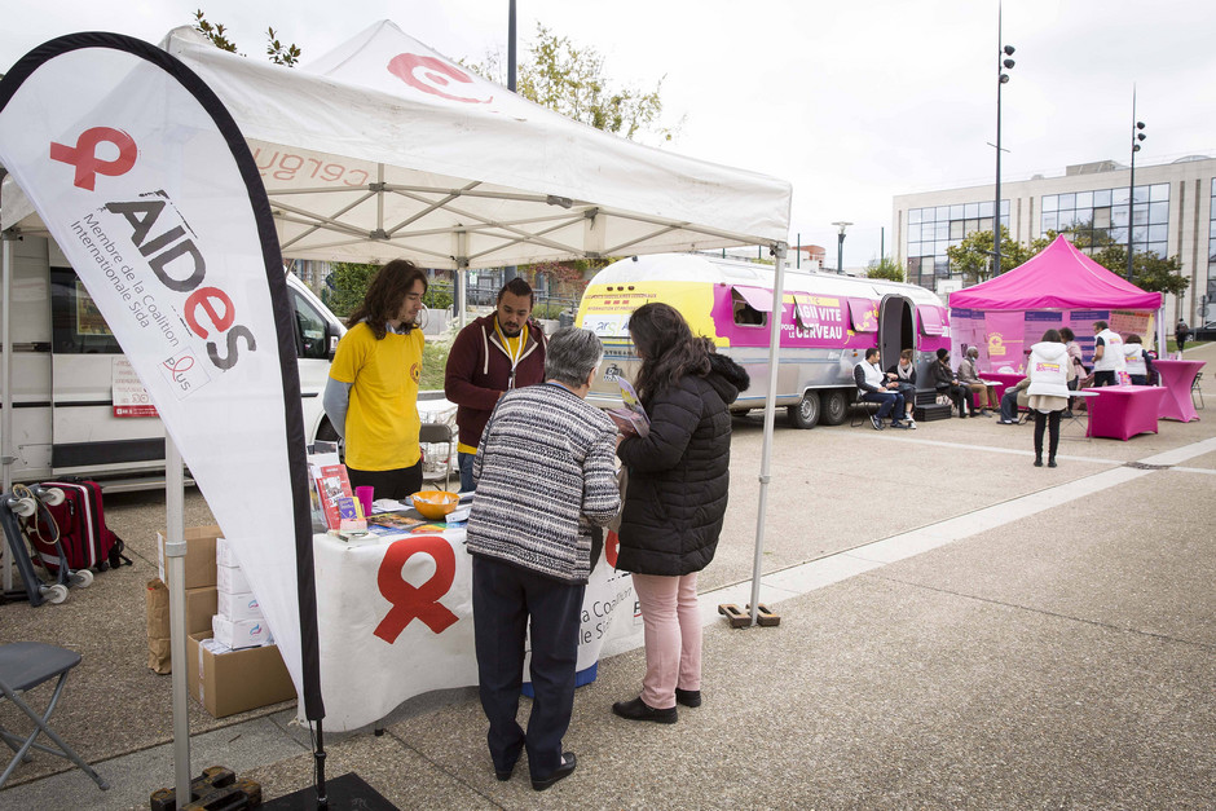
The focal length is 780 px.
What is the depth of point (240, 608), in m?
3.254
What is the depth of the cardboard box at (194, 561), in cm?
343.0
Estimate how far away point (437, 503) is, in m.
3.553
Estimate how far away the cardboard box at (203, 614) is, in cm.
342.0
